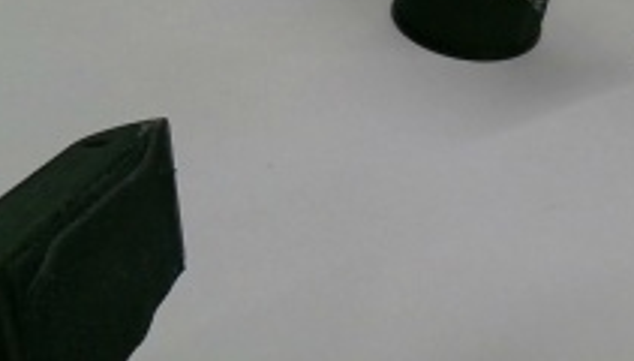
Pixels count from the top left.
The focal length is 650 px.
Checking: how far is the spot at pixel (13,10) from my camera right now? Report lengths in mm. Just the number.

339

I'd like the distance from the camera to the spot at pixel (410,350). Report lengths in mm. Just the number.

204

Depth reading at the spot at pixel (563,142)? Report lengths in mm. Just the number.

279

What's the depth to the spot at pixel (298,52)? Report lengths in mm. Just the number.

322

